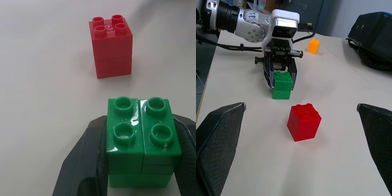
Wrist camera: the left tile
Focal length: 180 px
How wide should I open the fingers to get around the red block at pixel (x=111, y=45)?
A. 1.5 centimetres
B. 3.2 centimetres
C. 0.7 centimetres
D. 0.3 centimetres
B
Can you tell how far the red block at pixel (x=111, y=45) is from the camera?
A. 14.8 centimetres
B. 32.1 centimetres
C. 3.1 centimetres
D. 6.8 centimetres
A
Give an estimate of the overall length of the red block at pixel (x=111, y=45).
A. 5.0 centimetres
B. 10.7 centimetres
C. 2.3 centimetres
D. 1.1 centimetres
A
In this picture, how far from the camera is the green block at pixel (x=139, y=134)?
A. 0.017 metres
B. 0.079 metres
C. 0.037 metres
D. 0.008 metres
B
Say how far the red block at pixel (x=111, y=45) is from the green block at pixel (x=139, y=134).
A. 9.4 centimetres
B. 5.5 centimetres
A
